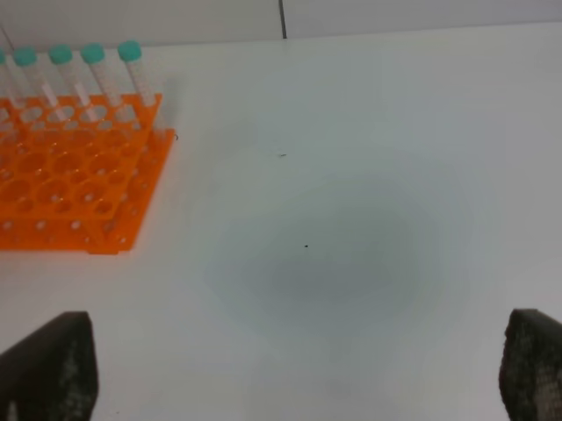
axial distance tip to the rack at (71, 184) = 34.9 centimetres
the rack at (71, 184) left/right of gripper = left
